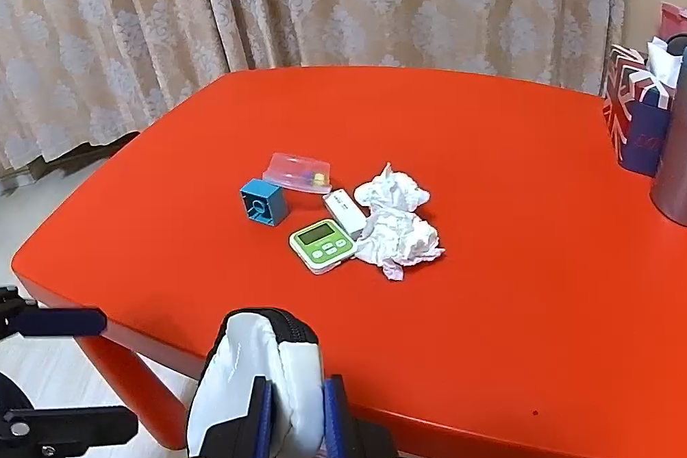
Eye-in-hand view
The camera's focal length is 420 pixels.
So how far away from us is the timer @ (323, 246) in this picture?
12.4 in
Tell me how wide the timer @ (323, 246) is.
1.7 in
distance from camera to the tissue @ (392, 221)?
11.3 in
How far away does the white padded zip pouch @ (235, 369) sit from the point where this was shot?
6.1 in
